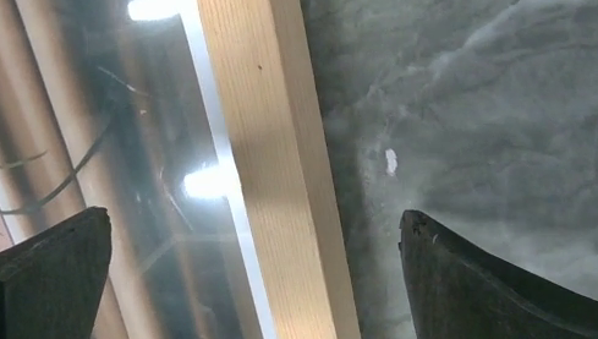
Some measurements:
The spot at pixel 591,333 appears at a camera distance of 2.6 inches.
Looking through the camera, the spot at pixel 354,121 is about 6.2 inches away.
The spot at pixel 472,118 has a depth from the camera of 5.7 inches.
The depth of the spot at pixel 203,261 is 7.8 inches.
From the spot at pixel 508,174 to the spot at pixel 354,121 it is 1.8 inches.
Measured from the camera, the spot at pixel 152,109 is 7.0 inches away.
